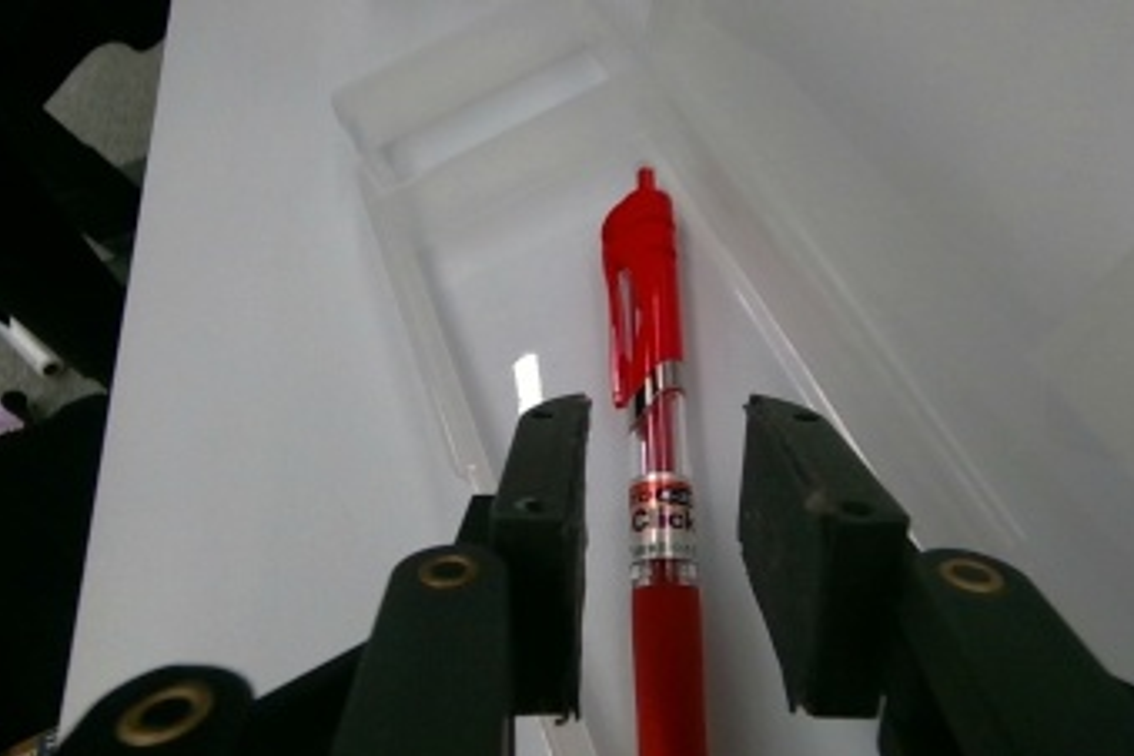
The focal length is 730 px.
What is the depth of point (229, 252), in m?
0.200
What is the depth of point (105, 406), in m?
0.315
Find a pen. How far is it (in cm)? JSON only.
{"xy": [637, 232], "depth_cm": 15.6}
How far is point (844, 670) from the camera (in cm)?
7.6
